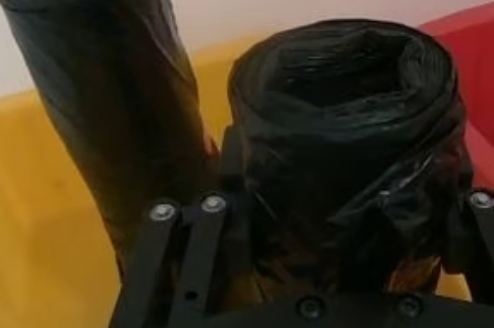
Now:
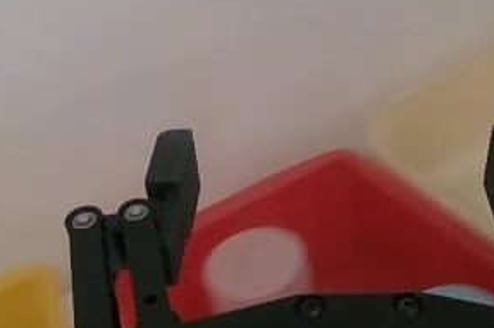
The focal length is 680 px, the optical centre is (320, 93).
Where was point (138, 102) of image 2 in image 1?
out of view
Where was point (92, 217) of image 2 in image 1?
on the gripper
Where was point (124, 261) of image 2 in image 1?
on the gripper
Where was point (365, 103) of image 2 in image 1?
out of view
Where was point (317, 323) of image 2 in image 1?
on the gripper
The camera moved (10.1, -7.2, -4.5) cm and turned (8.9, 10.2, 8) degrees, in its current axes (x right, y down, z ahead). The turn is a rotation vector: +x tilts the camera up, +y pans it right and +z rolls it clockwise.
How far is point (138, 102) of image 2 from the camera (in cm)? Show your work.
Match in image 1: out of view, so can't triangulate
Depth by eye ≈ 42.6 cm
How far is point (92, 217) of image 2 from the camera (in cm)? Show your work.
Match in image 1: it moves with the camera, so can't triangulate
Depth by eye ≈ 15.0 cm
